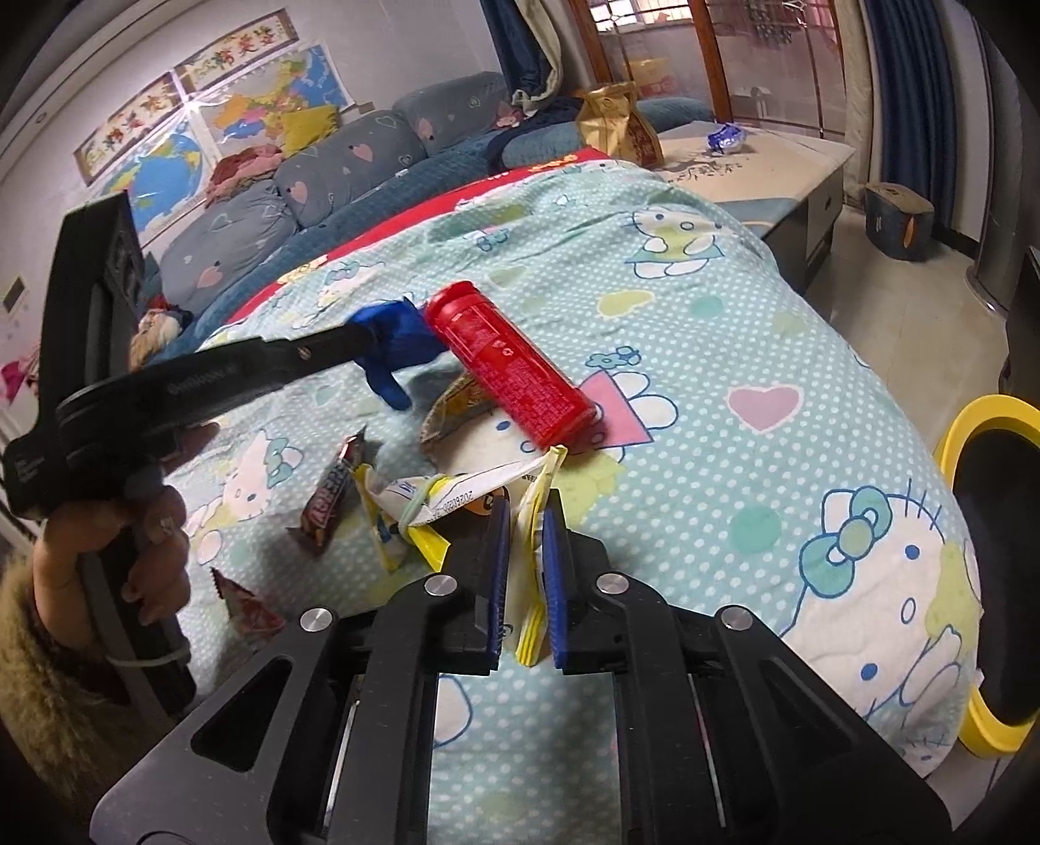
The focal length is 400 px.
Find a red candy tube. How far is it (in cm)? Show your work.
Position in the image: (528, 389)
Edges: (482, 386), (531, 342)
Size in the image = sqrt((531 - 482)**2 + (386 - 342)**2) = 66 px
True size ~ 2.9 cm
Depth = focal length * true size / size in the image = 400 * 2.9 / 66 = 17.6 cm
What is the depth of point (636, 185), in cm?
31.8
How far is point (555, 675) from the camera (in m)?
0.112
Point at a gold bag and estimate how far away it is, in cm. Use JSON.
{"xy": [611, 124], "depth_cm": 76.7}
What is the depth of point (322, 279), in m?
0.450
